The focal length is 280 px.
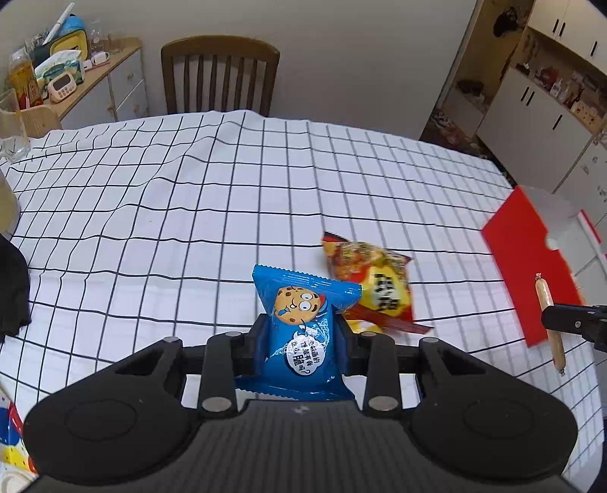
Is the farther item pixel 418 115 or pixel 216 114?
pixel 418 115

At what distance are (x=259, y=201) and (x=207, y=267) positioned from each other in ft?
0.366

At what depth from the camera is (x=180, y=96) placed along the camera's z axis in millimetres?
930

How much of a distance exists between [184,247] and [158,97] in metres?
0.990

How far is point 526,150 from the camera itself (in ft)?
5.135

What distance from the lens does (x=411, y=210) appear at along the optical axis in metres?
0.384

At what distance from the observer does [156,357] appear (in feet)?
0.268

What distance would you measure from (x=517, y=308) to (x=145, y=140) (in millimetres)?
615

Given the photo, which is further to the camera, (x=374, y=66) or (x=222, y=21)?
(x=374, y=66)

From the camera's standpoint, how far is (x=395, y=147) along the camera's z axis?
1.578ft

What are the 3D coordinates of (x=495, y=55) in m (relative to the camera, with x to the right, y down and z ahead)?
(1.952, -1.970, 1.790)

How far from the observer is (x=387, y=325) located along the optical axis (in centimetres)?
23.9

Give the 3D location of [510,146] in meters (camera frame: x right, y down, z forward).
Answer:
(1.713, -0.867, 1.726)

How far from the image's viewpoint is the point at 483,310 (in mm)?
303

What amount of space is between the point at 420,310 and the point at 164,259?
0.281 meters

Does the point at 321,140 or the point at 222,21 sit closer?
the point at 321,140

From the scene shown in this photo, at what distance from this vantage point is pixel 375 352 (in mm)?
87

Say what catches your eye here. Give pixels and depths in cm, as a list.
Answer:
- blue cookie packet (300, 326): 12.7 cm
